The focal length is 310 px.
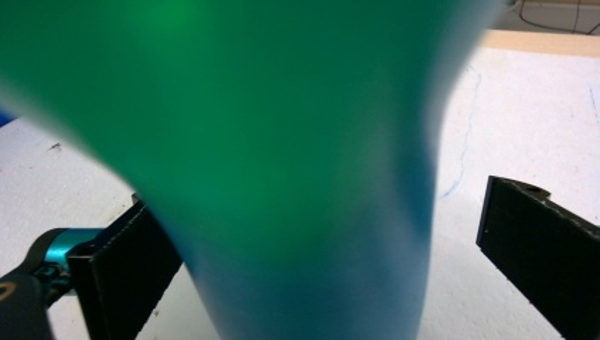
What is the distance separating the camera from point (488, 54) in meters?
0.270

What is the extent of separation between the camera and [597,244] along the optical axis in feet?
0.193

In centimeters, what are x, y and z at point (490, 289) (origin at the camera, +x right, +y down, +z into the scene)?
(8.4, 5.3, 13.5)

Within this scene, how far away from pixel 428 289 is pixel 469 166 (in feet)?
0.288

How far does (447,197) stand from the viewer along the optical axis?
171 millimetres

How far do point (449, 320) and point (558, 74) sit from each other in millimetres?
225

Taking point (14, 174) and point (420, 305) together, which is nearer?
point (420, 305)

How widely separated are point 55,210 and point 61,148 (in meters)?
0.075

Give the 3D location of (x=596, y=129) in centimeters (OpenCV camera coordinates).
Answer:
(18.7, -2.5, 19.3)

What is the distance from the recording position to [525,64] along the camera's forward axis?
0.253m

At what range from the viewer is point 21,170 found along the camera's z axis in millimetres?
236

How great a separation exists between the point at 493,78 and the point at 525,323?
0.631 ft

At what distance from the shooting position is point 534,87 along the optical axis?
0.231 m

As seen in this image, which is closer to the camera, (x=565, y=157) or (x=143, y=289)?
(x=143, y=289)

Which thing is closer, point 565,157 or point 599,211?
point 599,211

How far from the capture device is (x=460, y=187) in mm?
175

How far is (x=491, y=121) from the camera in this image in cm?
21.0
